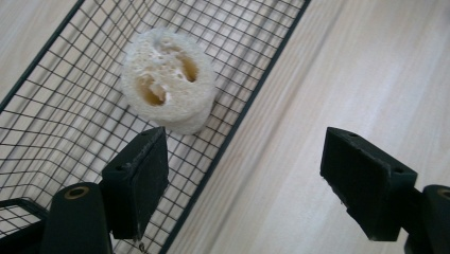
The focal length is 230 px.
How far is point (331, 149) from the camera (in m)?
0.09
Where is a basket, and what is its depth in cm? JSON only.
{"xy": [70, 123], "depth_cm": 23.0}
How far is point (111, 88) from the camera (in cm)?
23.5
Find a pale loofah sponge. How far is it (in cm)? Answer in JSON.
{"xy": [168, 73], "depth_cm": 15.2}
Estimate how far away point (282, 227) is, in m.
0.21
